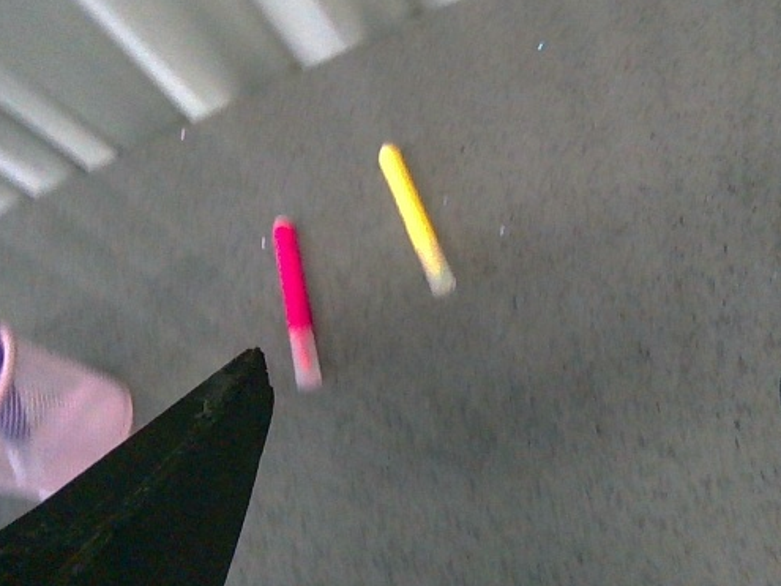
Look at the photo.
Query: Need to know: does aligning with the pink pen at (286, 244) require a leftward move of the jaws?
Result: Yes.
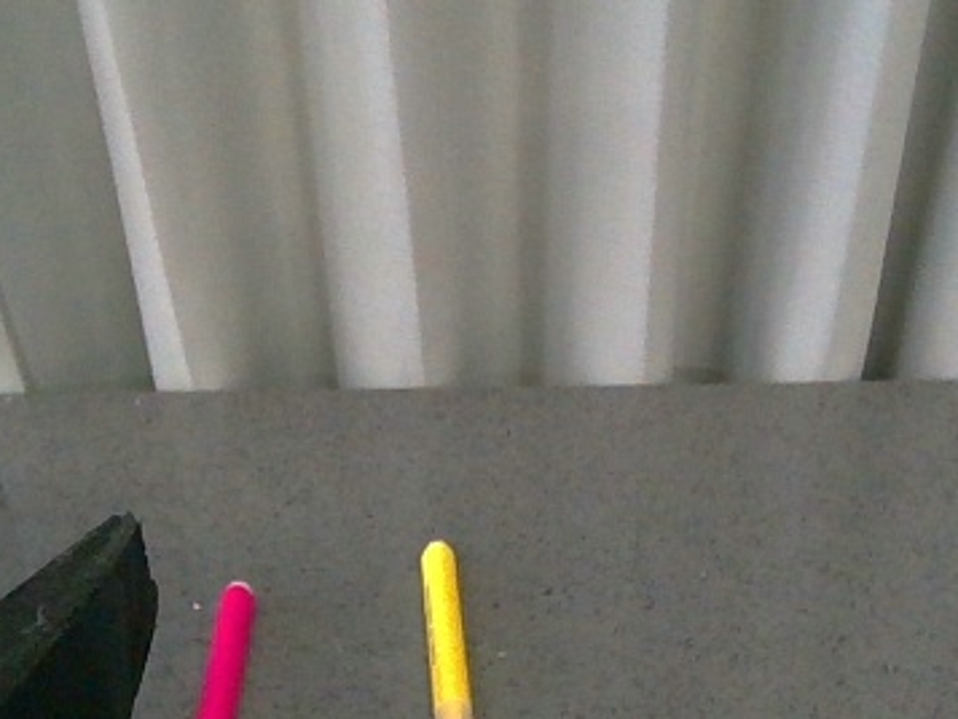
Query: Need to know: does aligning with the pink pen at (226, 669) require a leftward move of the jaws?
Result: Yes.
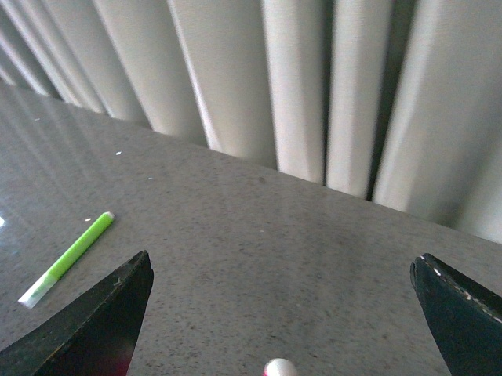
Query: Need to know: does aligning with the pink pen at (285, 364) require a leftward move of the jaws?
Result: No.
